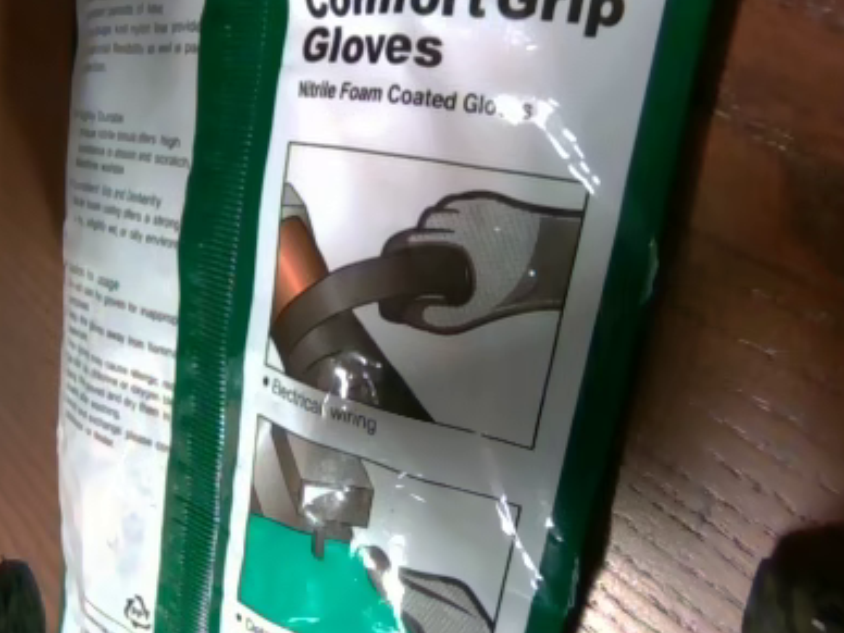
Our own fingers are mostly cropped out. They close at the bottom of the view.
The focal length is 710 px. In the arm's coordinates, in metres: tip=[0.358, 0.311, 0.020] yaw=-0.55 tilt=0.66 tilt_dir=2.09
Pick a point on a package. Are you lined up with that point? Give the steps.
Package: at (438, 305)
Going straight down, the gripper lands at: (463, 572)
Error right in the picture ≈ -0.004 m
Error up in the picture ≈ 0.042 m
Picture right, in the arm's axes = (cos(yaw), sin(yaw)) = (cos(-0.55), sin(-0.55)) = (0.853, -0.523)
Picture up, in the arm's axes = (-sin(yaw), cos(yaw)) = (0.523, 0.853)
Move = error right × picture right + error up × picture up = -0.004 × (0.853, -0.523) + 0.042 × (0.523, 0.853) = (0.019, 0.038) m
Target = tip + move = (0.358, 0.311) + (0.019, 0.038) = (0.377, 0.349) m
Length of the move = √(0.019² + 0.038²) = 0.042 m
Lined up (within 0.02 m)? 0.042 ≥ 0.02, so no
